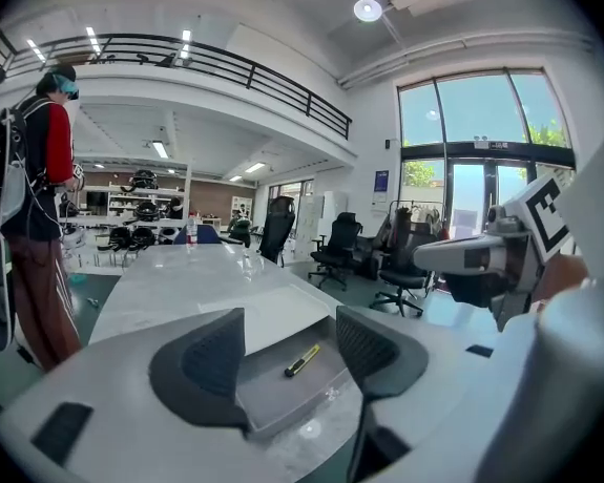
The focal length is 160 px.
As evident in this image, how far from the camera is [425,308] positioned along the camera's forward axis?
183.9cm

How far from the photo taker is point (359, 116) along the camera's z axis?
321.2cm

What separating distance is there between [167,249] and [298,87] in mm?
3552

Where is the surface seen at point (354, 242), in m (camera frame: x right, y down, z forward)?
(0.827, 0.012, 2.450)

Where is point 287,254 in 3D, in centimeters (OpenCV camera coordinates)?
(-40.9, 37.0, 441.4)

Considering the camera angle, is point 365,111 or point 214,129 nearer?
point 214,129

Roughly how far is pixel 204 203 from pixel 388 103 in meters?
5.79

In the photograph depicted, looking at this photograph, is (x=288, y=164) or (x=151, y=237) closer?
(x=151, y=237)

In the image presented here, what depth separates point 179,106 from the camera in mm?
1353

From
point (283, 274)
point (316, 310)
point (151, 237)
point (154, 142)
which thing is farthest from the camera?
point (154, 142)

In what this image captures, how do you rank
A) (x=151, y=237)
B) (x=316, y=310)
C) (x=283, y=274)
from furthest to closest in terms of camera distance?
(x=151, y=237)
(x=283, y=274)
(x=316, y=310)

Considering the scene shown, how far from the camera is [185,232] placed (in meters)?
1.21

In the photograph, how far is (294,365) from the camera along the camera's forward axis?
0.24m

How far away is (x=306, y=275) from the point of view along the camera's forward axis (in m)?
2.83

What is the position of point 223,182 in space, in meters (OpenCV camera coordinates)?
(-2.626, -1.980, 4.735)

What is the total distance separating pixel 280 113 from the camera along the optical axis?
208.6cm

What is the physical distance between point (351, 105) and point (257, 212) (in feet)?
13.61

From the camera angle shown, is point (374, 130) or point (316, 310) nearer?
point (316, 310)

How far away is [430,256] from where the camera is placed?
0.15 metres

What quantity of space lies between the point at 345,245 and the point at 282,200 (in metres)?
1.52

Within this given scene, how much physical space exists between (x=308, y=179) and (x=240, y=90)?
3.31 m

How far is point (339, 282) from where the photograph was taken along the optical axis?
8.329 ft

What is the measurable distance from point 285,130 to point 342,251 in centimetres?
219.4
